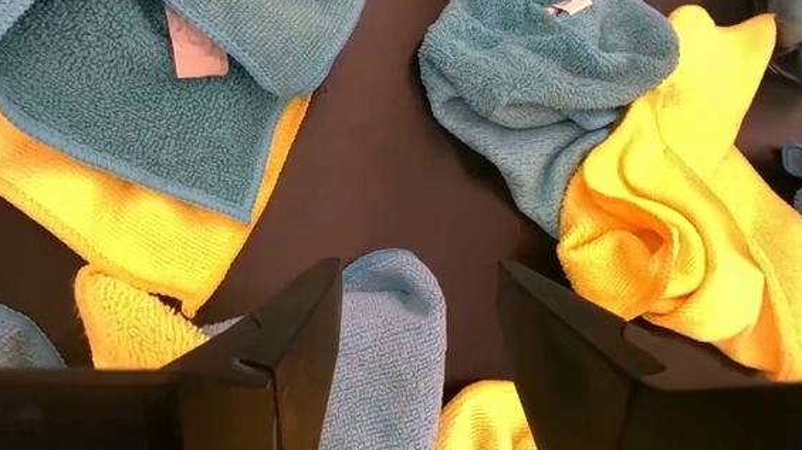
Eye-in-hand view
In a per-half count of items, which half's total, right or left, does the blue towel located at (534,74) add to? right
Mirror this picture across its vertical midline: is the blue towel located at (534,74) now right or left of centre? left
